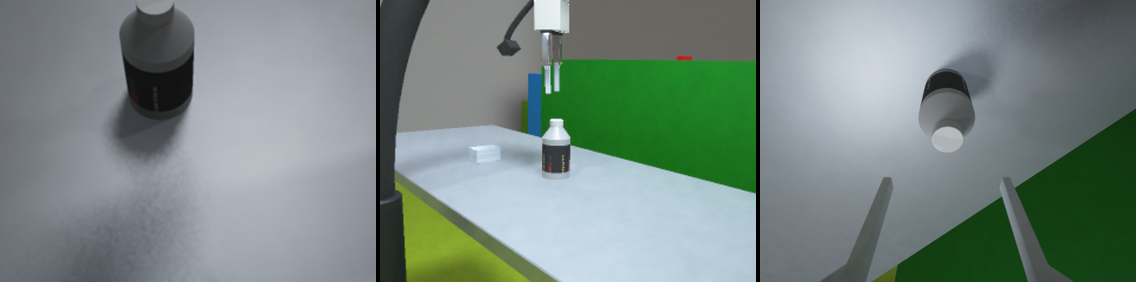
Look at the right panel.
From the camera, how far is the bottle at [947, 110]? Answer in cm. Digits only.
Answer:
18.5
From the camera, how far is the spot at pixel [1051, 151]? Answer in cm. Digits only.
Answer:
35.6
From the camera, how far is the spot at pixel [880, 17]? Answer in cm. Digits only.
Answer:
22.8
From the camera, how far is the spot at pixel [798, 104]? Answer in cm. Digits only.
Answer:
28.9
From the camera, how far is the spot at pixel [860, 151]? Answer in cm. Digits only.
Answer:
34.7
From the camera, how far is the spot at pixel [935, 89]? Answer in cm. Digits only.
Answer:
20.4
